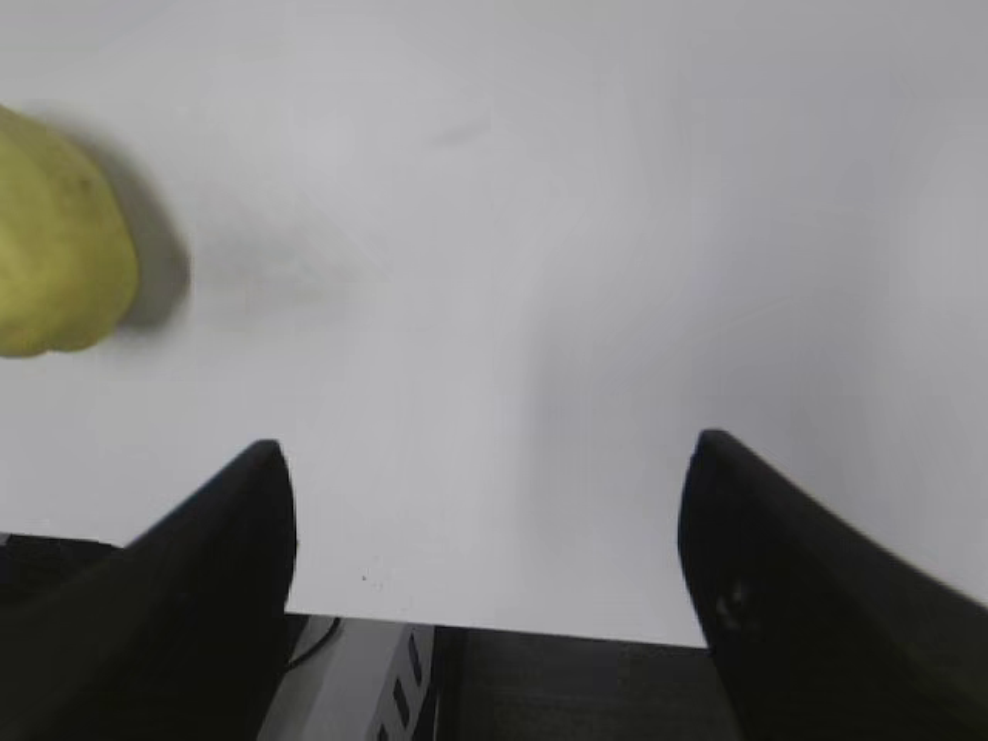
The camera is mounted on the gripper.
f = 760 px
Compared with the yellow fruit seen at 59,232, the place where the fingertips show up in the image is lower.
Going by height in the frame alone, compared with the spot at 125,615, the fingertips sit higher.
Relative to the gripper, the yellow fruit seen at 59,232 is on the left.
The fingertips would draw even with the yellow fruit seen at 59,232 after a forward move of 11.9 cm.
